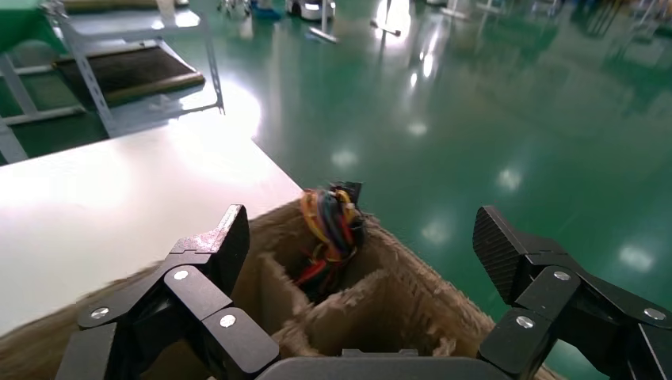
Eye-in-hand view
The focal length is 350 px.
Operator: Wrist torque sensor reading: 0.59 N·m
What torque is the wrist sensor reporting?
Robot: 0.59 N·m
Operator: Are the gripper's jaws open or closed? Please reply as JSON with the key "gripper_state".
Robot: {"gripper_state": "open"}
Operator: Give the depth of pixel column 397, row 22 relative to the camera. Use a full sentence.
Robot: The camera's distance to pixel column 397, row 22 comes out to 4.13m.
Operator: Range to pixel column 462, row 84? Use a full sentence.
Robot: The camera sees pixel column 462, row 84 at a depth of 2.85m.
Operator: Quick one: depth of the spot at column 396, row 305? Use a full sentence.
Robot: In this image, the depth of the spot at column 396, row 305 is roughly 0.31m.
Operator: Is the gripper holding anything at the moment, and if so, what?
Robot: No, there is nothing between the gripper's fingers.
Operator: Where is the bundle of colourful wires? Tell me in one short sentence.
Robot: The colourful wires are in a compartment of the brown divided cardboard container.
